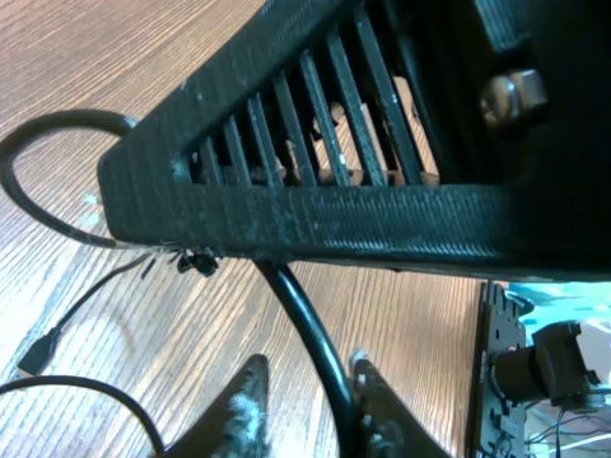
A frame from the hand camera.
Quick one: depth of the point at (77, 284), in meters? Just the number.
0.372

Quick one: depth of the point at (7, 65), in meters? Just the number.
0.434

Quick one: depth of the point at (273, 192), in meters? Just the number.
0.061

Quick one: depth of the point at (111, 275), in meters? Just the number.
0.389

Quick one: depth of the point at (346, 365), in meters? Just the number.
0.464

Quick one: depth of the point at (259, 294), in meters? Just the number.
0.452

